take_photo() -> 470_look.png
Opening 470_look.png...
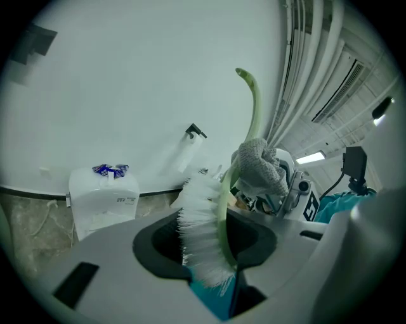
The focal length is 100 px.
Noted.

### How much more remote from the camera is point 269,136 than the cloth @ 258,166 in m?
2.692

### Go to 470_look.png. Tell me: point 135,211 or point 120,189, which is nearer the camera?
point 120,189

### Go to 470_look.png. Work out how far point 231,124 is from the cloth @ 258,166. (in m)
1.241

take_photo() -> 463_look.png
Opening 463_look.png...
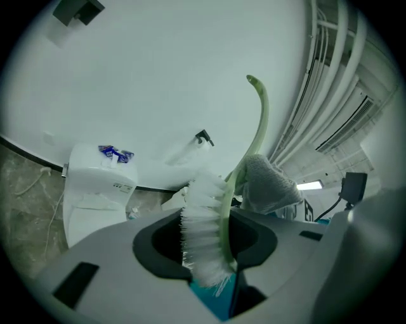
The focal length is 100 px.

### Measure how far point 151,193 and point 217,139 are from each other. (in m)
1.195

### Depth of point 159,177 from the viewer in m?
1.105

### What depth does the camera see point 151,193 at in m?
1.290

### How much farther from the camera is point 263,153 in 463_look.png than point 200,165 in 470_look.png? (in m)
0.780

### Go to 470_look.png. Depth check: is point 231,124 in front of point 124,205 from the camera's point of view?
no

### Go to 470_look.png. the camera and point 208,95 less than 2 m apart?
yes

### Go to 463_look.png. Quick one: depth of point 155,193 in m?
1.364

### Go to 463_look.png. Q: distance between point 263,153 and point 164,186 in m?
2.426

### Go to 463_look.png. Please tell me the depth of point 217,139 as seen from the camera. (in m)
1.028

